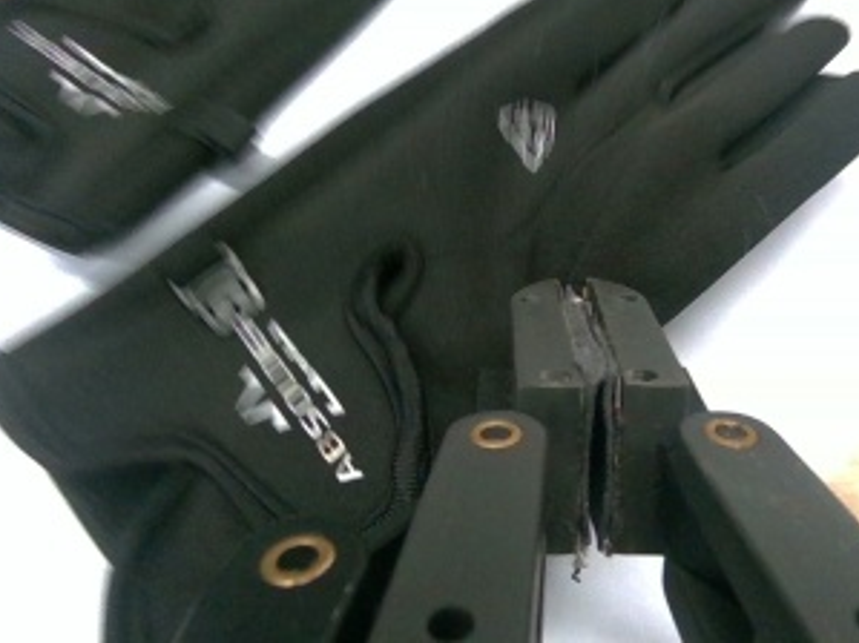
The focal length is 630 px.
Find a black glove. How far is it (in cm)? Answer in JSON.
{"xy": [616, 139], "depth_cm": 16.1}
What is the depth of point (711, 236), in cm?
14.3
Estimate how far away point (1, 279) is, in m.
0.15
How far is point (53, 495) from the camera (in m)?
0.11
